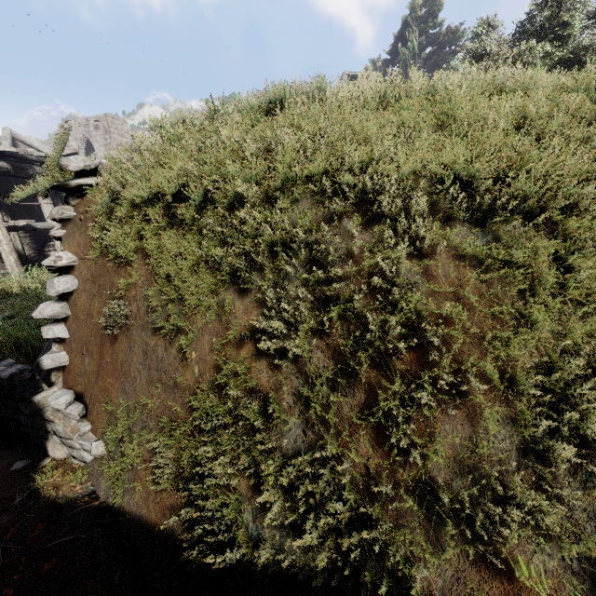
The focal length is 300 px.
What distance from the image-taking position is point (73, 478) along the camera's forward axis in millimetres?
2844

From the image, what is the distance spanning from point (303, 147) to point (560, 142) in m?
1.51

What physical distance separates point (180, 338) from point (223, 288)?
50 cm

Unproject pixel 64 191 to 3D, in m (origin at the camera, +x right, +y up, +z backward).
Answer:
(-2.50, 1.14, -3.19)

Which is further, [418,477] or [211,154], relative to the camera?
[211,154]

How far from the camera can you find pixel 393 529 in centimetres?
147

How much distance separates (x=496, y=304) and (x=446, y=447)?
0.83 metres

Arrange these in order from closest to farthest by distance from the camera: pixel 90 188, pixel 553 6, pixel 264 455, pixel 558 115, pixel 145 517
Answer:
pixel 264 455 < pixel 558 115 < pixel 145 517 < pixel 90 188 < pixel 553 6

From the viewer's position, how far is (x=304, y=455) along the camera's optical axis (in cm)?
175

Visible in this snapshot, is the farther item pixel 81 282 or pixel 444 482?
pixel 81 282

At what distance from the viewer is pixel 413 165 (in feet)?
6.31

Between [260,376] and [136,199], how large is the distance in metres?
1.93

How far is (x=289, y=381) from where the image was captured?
1908 millimetres

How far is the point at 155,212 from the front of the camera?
2641 mm

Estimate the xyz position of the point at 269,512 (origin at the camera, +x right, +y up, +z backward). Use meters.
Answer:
(-0.15, -1.14, -1.58)

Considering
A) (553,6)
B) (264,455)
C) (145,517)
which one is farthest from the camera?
(553,6)

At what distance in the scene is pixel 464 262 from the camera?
179 centimetres

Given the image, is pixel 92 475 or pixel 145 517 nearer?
pixel 145 517

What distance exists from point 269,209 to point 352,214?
0.60 meters

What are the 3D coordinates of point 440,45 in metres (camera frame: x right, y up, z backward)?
(13.60, 24.05, -28.34)

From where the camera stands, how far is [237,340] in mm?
2133

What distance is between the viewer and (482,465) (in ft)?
4.61

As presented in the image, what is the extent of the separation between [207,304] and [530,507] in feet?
7.09
